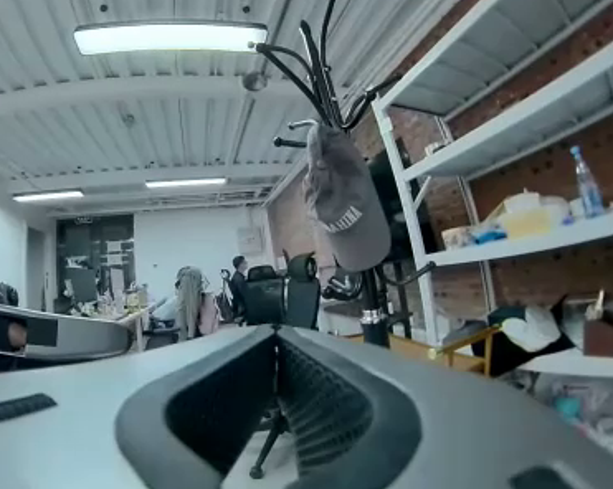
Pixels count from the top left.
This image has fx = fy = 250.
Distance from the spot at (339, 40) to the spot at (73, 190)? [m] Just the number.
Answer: 3.81
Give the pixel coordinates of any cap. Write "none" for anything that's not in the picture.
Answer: (351, 212)
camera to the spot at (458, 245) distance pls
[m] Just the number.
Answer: 1.11
